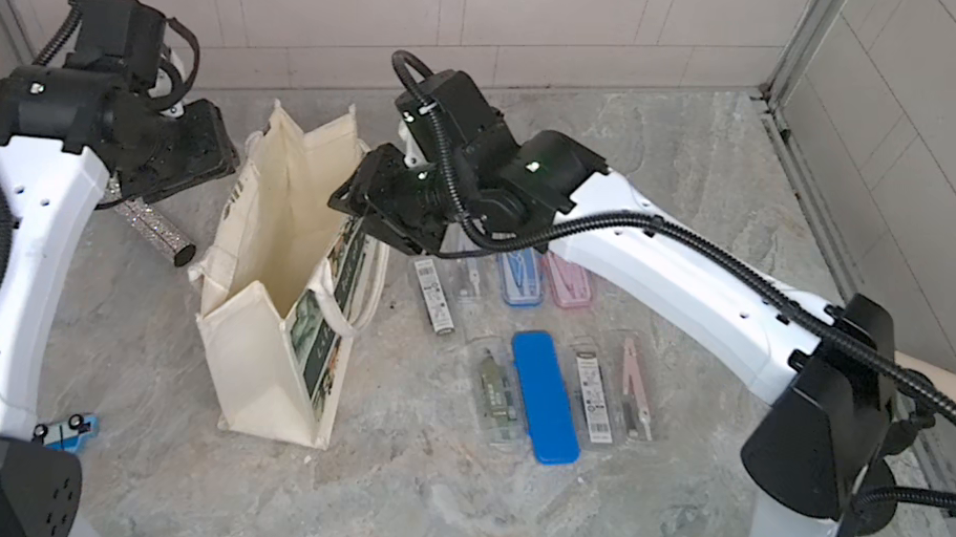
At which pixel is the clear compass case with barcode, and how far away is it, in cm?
(594, 371), 90.3 cm
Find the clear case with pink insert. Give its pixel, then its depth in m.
(637, 408), 0.881 m
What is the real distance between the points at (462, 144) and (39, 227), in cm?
30.3
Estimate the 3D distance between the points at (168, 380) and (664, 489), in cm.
56.8
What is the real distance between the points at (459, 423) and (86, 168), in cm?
56.2
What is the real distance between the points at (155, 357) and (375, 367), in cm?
26.2
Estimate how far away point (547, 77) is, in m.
1.236
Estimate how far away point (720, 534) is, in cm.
80.6
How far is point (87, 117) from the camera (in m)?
0.493
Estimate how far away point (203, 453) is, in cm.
85.6
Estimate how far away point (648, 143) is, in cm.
114.7
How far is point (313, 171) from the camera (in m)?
0.879
